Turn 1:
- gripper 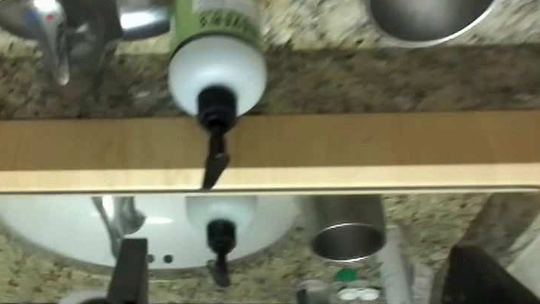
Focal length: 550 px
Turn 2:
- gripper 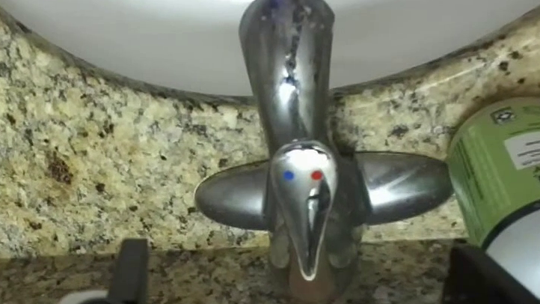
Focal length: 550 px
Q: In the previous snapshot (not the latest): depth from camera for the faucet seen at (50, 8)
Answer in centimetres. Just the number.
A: 32.2
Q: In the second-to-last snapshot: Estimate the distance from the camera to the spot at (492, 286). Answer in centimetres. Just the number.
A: 14.2
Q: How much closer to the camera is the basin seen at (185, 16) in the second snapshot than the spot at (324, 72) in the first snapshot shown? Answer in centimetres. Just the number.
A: 15.8
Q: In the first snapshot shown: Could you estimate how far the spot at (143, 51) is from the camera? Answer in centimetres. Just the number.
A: 50.0
